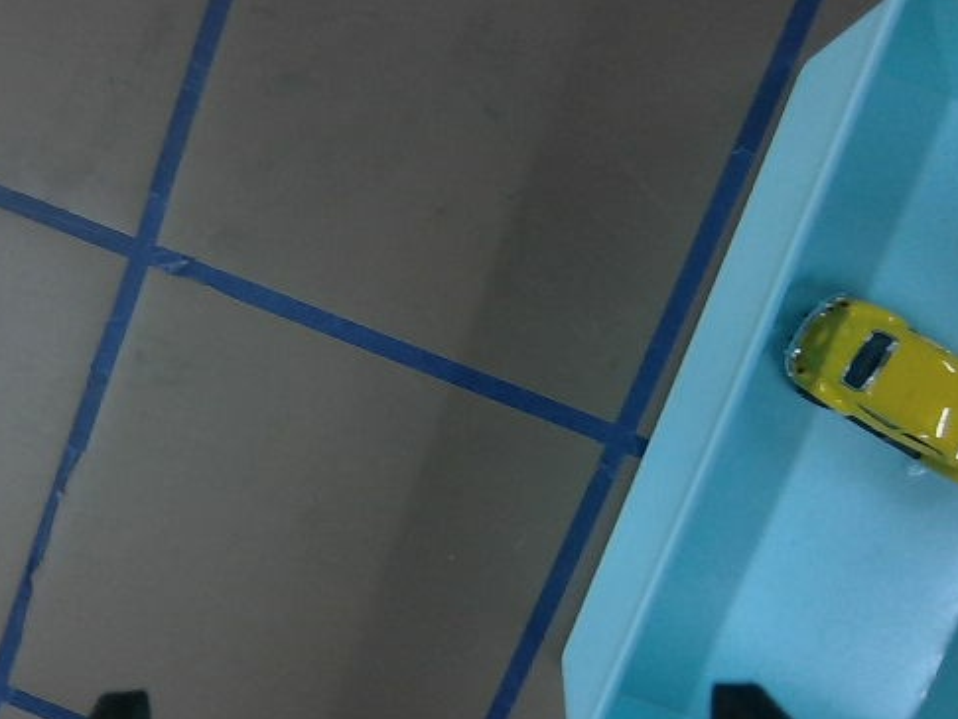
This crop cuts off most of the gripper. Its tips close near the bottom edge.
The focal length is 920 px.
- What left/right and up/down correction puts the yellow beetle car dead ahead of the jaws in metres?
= 0.191 right, 0.040 up
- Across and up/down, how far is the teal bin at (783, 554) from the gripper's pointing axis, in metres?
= 0.182 right, 0.052 down
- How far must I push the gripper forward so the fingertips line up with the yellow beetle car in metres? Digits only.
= 0.219
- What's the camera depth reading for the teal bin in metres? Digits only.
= 0.417
